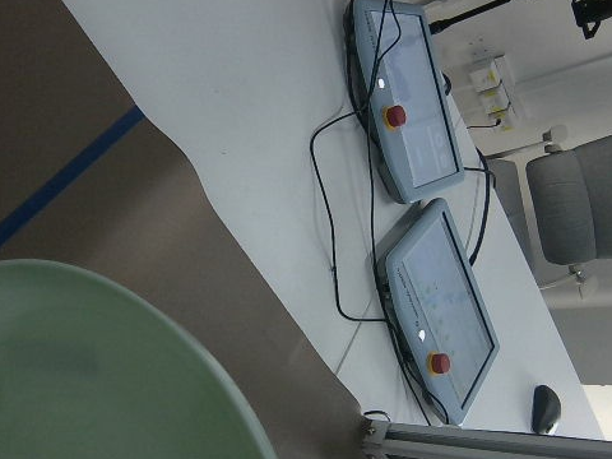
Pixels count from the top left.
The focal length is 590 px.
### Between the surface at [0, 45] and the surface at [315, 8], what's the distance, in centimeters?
54.2 centimeters.

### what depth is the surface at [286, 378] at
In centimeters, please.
55.5 centimeters.

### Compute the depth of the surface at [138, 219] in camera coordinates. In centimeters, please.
43.8 centimeters.

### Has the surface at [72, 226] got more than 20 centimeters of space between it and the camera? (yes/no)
Yes.

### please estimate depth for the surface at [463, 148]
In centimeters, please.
100.6 centimeters.

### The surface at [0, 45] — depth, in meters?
0.377 meters.

